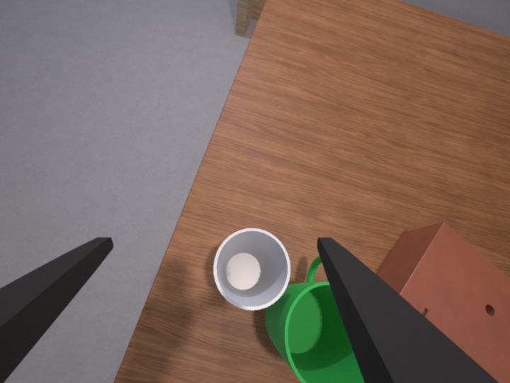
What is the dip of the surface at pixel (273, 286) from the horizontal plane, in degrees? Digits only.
83
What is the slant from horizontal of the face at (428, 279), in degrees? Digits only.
0
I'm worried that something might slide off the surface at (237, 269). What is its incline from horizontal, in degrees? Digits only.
0
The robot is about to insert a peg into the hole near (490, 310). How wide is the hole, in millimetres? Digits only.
13
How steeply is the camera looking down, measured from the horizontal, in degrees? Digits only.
67
